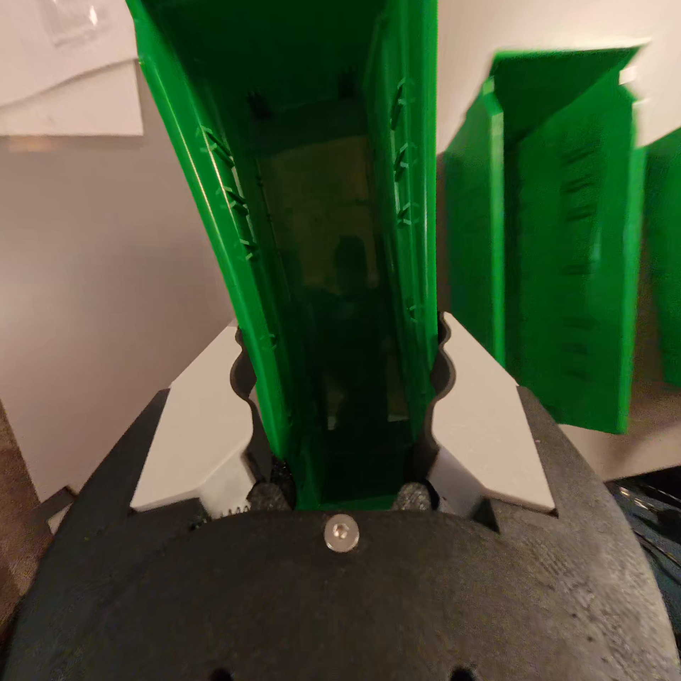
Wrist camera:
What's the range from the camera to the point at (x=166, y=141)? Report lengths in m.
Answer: 0.267m, roughly.
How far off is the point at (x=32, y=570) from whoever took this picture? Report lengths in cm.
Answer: 114.2cm.
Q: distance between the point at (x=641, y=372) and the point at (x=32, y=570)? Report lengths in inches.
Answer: That's roughly 78.2in.
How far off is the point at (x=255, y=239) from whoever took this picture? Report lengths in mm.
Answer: Around 159mm.
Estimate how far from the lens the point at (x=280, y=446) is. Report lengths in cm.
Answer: 15.0cm or so.
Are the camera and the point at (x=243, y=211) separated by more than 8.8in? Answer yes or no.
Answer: No
